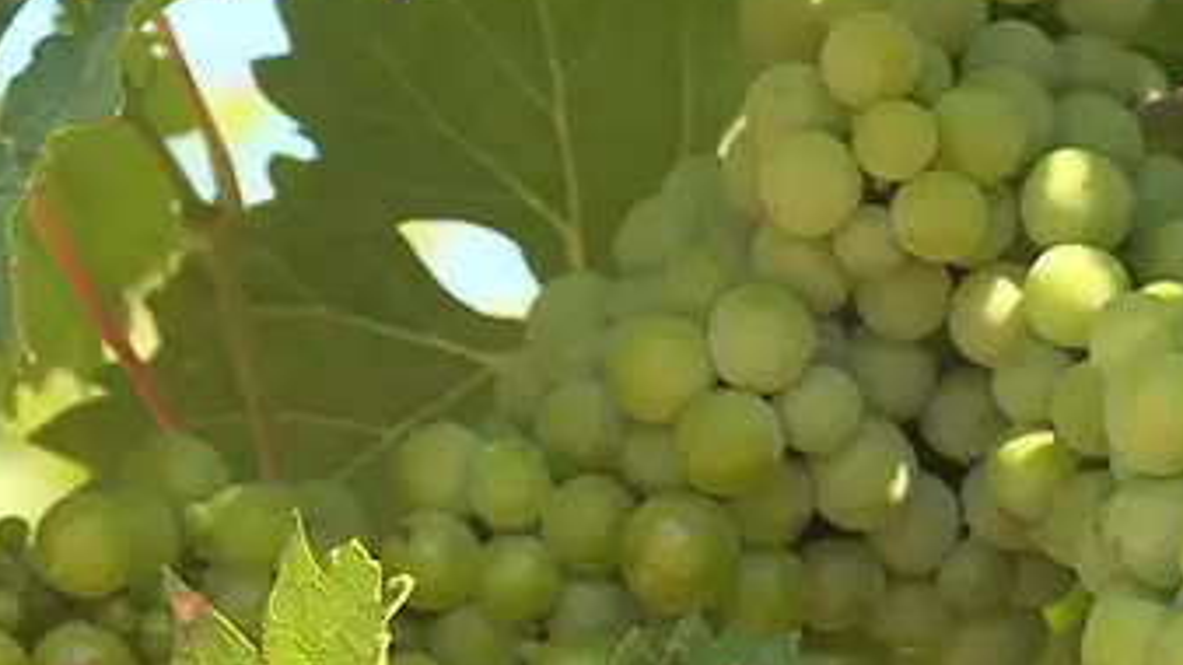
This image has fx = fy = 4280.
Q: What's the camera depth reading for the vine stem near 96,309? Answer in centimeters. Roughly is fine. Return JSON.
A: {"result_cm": 56}
